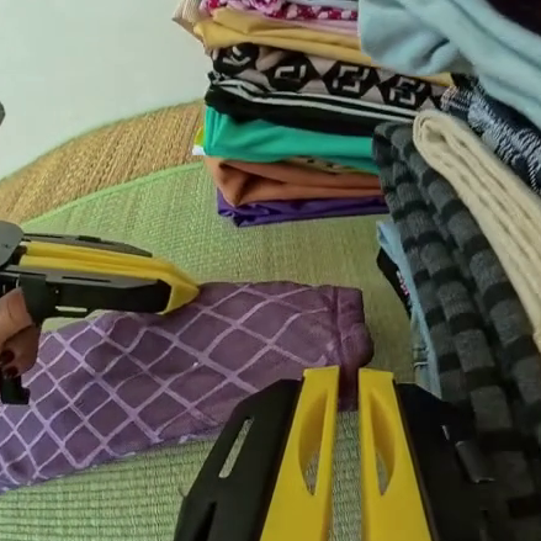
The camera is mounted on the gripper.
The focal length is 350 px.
Tell me how far into the scene the point at x=276, y=212 sits, measured from the camera. Answer: Roughly 40.9 cm.
quick check: the point at x=248, y=259 or the point at x=450, y=318 closer to cam? Answer: The point at x=450, y=318.
closer one? the point at x=159, y=248 / the point at x=441, y=239 Answer: The point at x=441, y=239.
Distance of the point at x=210, y=222 from the lens? Answer: Roughly 43.8 cm.
